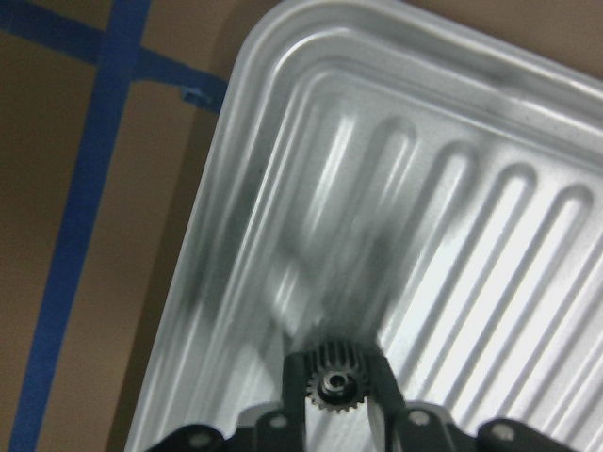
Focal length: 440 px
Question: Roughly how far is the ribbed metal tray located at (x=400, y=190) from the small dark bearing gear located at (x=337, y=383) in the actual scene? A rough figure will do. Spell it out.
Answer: seven centimetres

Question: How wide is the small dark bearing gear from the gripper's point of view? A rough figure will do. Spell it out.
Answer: two centimetres

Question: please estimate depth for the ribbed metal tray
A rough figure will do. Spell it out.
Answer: thirteen centimetres

